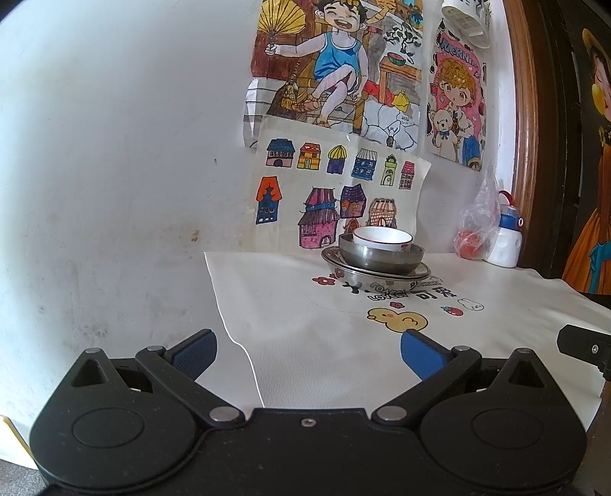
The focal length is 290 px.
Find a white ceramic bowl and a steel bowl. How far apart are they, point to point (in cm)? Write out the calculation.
White ceramic bowl: at (387, 243), depth ≈ 36.3 cm
Steel bowl: at (363, 257), depth ≈ 36.4 cm
Difference in the image plane ≈ 3.6 cm
Depth difference = 36.4 − 36.3 = 0.1 cm
Distance = √(difference in the image plane² + depth difference²) = √(3.6² + 0.1²) = 3.6 cm
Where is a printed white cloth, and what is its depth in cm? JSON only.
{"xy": [321, 342], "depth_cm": 23.9}
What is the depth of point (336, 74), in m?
0.431
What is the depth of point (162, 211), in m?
0.395
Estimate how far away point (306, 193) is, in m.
0.485
